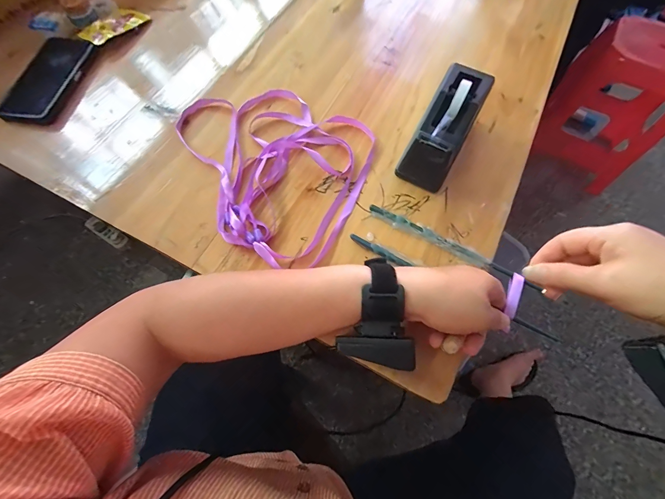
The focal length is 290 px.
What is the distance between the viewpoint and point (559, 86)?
1071 millimetres

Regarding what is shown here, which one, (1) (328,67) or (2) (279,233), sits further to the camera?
(1) (328,67)

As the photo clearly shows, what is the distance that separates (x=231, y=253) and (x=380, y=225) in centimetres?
17.6

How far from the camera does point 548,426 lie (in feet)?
1.696

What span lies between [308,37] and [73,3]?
0.363 meters

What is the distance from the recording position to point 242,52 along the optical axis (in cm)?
68.2

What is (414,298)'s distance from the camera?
243mm

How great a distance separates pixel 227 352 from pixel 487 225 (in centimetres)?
32.5

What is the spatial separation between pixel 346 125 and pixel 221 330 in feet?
1.019

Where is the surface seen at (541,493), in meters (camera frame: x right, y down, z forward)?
(0.334, 0.390, 0.470)

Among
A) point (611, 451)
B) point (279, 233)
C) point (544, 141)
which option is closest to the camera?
point (279, 233)

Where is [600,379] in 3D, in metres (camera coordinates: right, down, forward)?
(0.884, 0.429, 0.968)

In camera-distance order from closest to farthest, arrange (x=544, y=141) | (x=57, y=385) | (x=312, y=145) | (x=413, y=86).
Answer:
(x=57, y=385)
(x=312, y=145)
(x=413, y=86)
(x=544, y=141)

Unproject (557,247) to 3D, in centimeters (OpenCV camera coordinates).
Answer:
(21.1, -0.2, 27.6)

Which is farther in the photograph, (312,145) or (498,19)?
(498,19)

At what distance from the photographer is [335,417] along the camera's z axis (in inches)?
35.16

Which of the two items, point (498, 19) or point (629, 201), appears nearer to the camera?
point (498, 19)

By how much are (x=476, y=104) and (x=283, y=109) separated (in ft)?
0.843

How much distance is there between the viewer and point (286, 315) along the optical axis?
10.10 inches

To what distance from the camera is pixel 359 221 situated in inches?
13.95

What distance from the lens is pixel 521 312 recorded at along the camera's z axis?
3.495 feet

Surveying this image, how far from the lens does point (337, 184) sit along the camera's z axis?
0.375 meters

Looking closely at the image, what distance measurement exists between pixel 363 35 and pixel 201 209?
0.407m
